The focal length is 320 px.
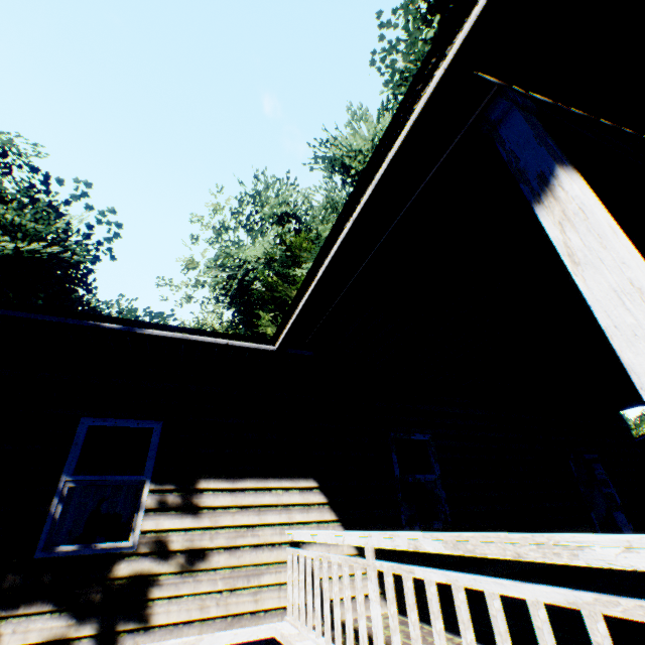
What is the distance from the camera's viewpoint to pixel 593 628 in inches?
50.9

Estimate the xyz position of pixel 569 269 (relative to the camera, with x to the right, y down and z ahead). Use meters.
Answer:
(1.17, -0.25, 1.53)

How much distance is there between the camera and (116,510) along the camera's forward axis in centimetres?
1177

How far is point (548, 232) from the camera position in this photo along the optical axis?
1.66 metres

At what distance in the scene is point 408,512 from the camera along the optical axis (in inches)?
624

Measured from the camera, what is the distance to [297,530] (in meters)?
4.35

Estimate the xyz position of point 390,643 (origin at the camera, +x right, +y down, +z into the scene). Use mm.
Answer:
(745, 3515, 3531)

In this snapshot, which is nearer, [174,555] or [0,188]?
[174,555]

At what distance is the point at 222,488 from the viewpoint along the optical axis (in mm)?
4715

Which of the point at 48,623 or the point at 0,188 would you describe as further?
the point at 0,188

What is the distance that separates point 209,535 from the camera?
438 centimetres

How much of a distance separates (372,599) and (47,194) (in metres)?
42.5

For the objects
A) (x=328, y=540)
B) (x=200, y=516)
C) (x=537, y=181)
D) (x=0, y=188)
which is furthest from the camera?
(x=0, y=188)

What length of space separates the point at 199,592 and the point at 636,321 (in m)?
5.20

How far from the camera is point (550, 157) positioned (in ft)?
5.62

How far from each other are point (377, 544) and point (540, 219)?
8.72 ft

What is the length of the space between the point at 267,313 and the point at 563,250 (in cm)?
1714

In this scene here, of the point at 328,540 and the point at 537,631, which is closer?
the point at 537,631

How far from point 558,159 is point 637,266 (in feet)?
2.48

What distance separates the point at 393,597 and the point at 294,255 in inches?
669

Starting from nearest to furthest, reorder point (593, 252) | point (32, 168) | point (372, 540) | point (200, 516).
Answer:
1. point (593, 252)
2. point (372, 540)
3. point (200, 516)
4. point (32, 168)

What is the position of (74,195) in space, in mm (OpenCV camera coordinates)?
(-25180, -12922, 32688)

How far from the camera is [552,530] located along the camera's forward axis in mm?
6516
